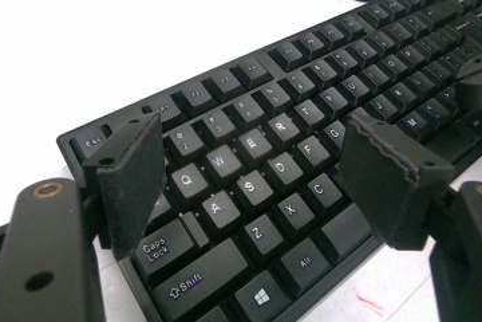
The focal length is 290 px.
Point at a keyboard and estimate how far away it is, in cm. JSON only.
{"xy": [257, 239], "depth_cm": 12.5}
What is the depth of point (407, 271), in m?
0.145
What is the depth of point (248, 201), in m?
0.132
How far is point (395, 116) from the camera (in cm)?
16.8
